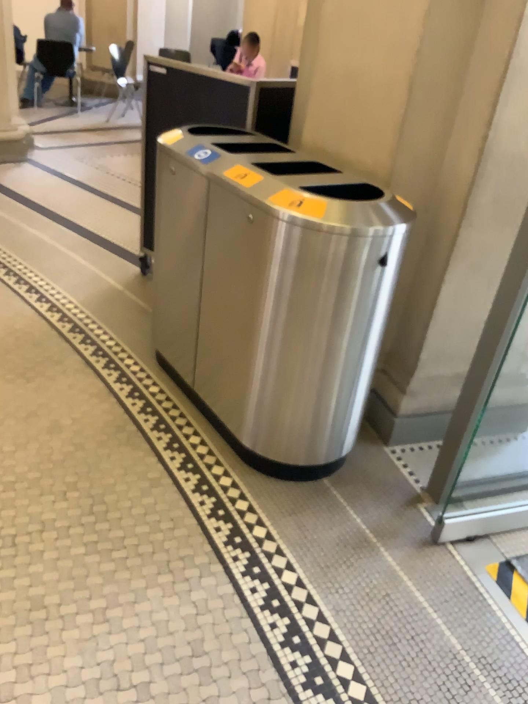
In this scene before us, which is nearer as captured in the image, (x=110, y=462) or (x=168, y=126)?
(x=110, y=462)

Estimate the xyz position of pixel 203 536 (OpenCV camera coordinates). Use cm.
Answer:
(-20, 60, 191)

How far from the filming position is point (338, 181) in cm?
204

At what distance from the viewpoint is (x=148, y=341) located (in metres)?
2.90

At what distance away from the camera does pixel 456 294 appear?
7.38 feet

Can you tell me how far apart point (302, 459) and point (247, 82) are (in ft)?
5.51

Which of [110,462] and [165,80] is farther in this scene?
[165,80]

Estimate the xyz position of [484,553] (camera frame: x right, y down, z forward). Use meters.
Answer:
(0.74, 0.69, 2.01)

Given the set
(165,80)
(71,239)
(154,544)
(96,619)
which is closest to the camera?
(96,619)

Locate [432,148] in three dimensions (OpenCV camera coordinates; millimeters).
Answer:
(589, -712, 2096)

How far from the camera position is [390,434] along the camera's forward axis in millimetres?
2426

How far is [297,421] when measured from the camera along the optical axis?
2020 mm

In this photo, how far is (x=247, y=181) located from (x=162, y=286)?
0.68m

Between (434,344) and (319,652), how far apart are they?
4.01ft

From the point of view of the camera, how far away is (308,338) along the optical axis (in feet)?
6.08

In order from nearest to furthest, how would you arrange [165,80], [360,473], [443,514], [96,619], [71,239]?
1. [96,619]
2. [443,514]
3. [360,473]
4. [165,80]
5. [71,239]

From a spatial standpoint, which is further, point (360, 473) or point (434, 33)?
point (360, 473)

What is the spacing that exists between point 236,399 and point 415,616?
0.90 m

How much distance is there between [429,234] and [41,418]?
1644 mm

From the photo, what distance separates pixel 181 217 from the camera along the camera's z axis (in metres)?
2.20

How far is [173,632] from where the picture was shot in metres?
1.61

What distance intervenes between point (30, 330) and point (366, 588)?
1961 mm

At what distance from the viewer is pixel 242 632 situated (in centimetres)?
163
